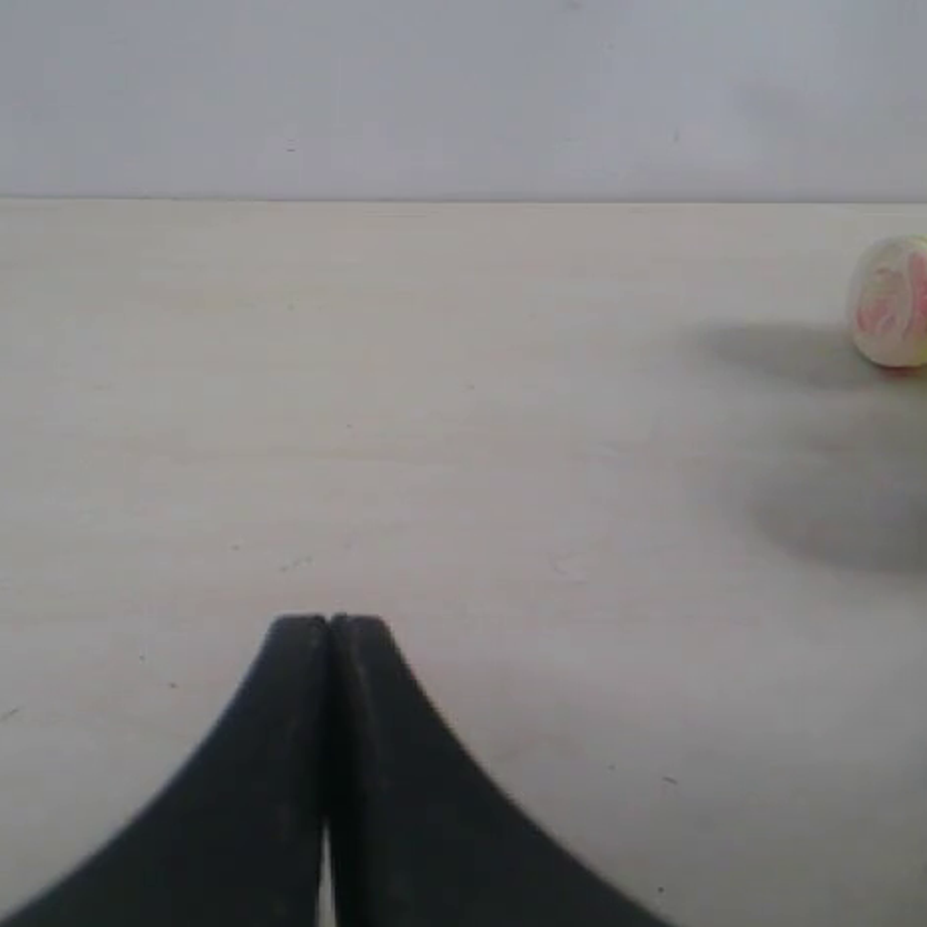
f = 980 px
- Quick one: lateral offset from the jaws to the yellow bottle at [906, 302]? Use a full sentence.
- In the left-right direction, the yellow bottle at [906, 302] is displaced from the claw by 26.1 centimetres to the right.
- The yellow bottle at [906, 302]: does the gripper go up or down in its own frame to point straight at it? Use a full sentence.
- For pointing at the yellow bottle at [906, 302], the required vertical shift in the tool frame is down.
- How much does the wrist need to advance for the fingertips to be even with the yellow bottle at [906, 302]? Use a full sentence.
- Ignoring sideways offset, the yellow bottle at [906, 302] is ahead of the fingertips along the gripper's axis by 34.1 centimetres.
